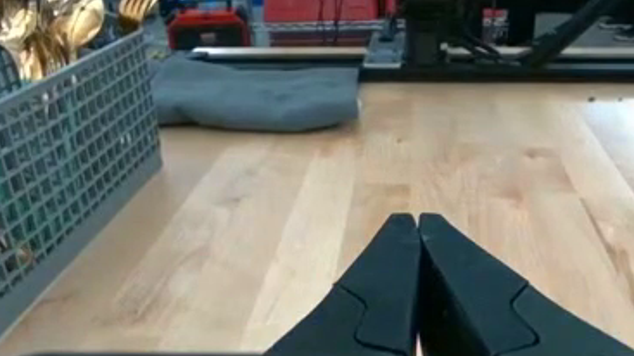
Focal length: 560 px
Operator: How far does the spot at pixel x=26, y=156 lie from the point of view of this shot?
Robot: About 373mm.
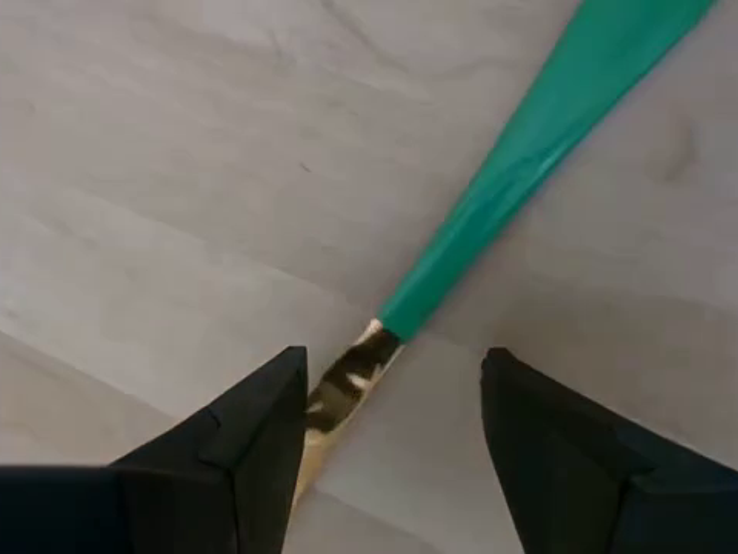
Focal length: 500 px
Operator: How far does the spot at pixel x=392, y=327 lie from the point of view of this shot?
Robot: About 117mm.
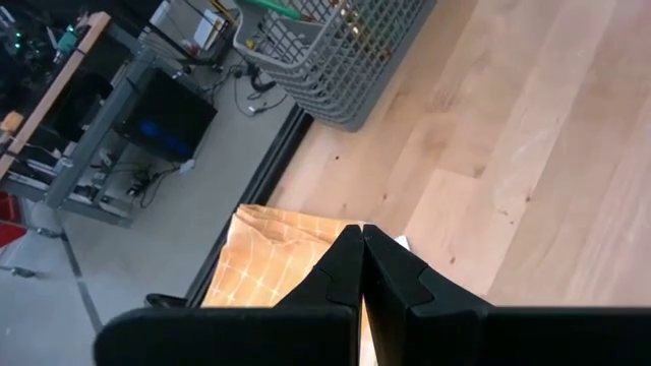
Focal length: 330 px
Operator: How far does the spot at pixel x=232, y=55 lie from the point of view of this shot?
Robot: About 2609mm.
